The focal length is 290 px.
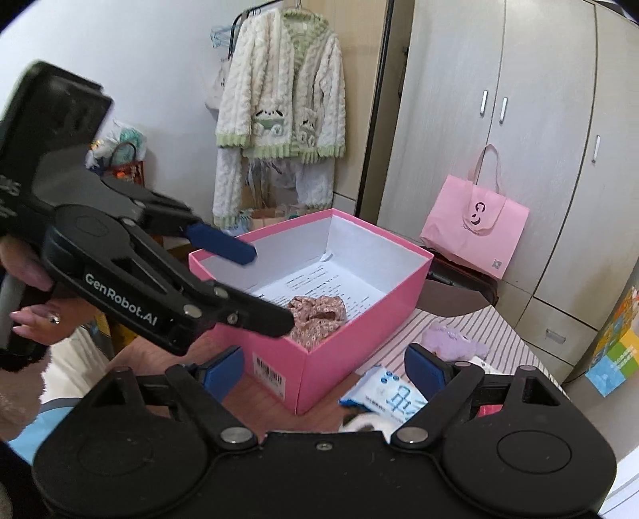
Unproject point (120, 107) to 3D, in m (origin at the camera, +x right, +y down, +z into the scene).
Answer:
(-0.990, -0.855, 1.011)

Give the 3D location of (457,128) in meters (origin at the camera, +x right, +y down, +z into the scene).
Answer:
(0.472, -0.542, 0.874)

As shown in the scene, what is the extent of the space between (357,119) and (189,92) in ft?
2.961

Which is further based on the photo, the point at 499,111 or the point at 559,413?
the point at 499,111

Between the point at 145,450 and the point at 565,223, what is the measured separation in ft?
3.731

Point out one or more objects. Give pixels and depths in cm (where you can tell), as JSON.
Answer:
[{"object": "wardrobe", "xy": [539, 119], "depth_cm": 67.6}, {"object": "pink tote bag", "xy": [477, 227], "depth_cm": 86.3}, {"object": "lilac plush", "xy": [455, 343], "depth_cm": 36.2}, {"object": "cream knitted cardigan", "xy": [283, 104], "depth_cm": 97.7}, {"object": "pink box", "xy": [352, 304]}, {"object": "striped cloth", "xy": [503, 339], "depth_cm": 47.3}]

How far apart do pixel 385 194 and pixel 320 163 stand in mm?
358

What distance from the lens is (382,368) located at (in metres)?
0.351

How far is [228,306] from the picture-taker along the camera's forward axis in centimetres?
13.4

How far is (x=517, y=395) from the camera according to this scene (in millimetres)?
68

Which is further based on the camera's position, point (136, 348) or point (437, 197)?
point (437, 197)

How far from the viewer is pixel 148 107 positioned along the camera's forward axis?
3.668 ft

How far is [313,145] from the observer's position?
1.180 metres

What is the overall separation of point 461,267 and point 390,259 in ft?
1.946

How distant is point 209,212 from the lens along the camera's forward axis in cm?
171.7

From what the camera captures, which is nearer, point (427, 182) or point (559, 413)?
point (559, 413)

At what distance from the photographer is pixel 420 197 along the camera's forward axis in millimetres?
1067

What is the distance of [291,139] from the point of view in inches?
42.30
